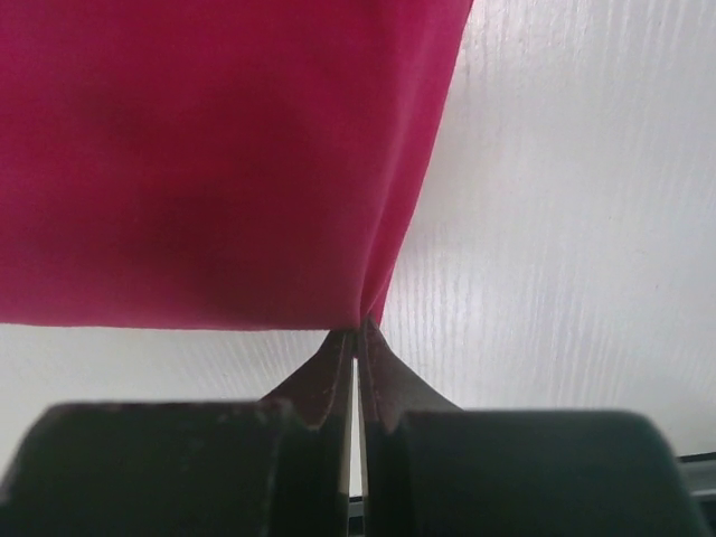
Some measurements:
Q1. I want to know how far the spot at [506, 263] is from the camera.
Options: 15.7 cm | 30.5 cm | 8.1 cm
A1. 15.7 cm

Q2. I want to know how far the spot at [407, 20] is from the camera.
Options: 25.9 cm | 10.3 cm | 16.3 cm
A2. 10.3 cm

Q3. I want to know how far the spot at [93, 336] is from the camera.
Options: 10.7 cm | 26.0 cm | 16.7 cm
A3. 16.7 cm

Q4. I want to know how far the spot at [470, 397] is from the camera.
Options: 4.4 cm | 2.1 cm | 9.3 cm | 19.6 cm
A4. 19.6 cm

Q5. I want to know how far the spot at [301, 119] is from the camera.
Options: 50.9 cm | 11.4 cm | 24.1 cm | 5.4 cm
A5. 11.4 cm

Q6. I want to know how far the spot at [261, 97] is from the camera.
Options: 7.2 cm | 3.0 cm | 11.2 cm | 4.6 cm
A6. 11.2 cm

